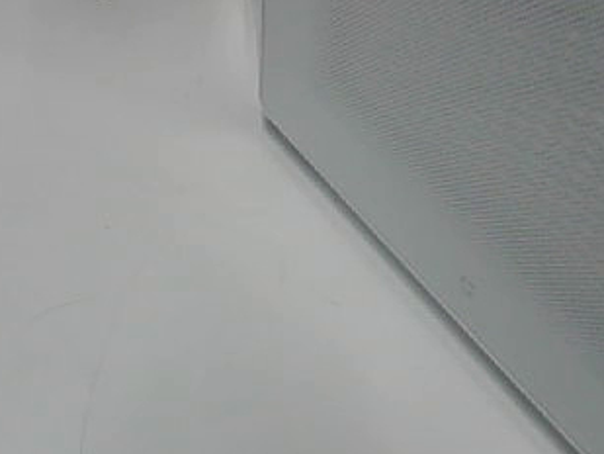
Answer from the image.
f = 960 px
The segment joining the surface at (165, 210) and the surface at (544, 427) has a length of 22cm.
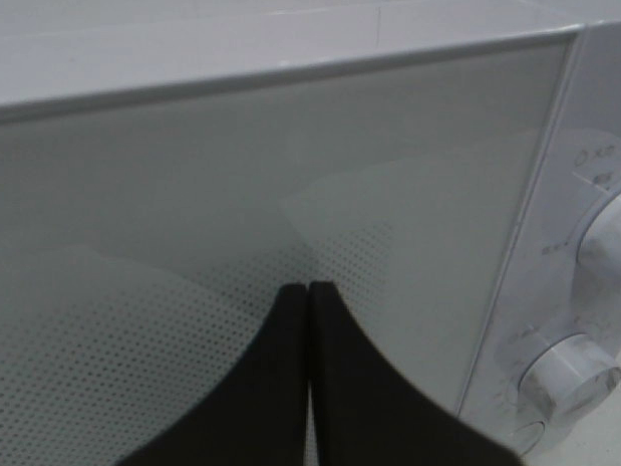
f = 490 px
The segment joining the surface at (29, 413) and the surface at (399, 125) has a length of 11cm.
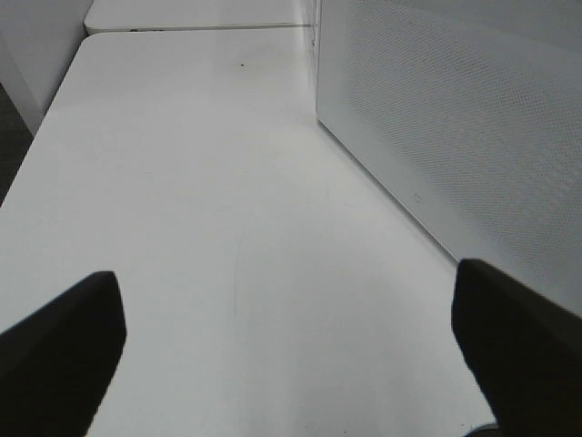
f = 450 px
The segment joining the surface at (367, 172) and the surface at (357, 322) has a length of 18cm.
